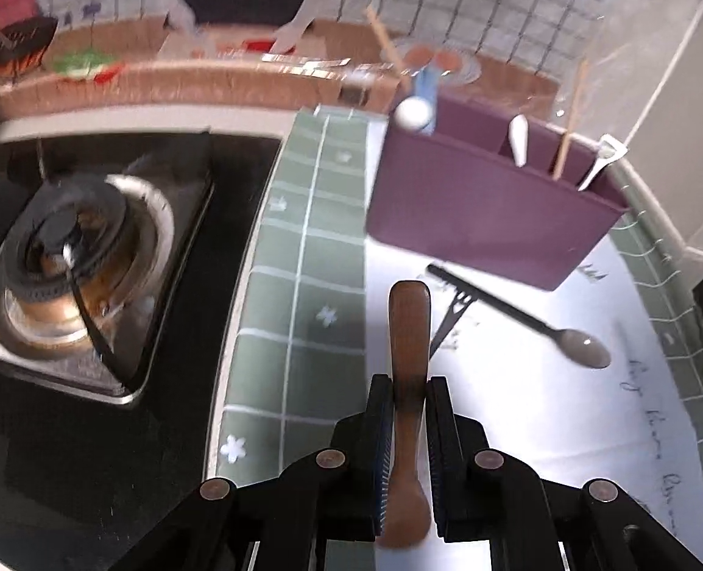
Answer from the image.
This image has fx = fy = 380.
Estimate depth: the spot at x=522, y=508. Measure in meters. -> Around 0.06 m.
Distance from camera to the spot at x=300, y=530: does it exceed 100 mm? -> No.
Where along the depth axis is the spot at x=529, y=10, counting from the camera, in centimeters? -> Around 30 cm.
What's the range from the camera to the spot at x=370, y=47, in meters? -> Around 0.36 m.
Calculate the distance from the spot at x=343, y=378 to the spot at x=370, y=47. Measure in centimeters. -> Around 35 cm.
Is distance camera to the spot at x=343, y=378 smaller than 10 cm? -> No.
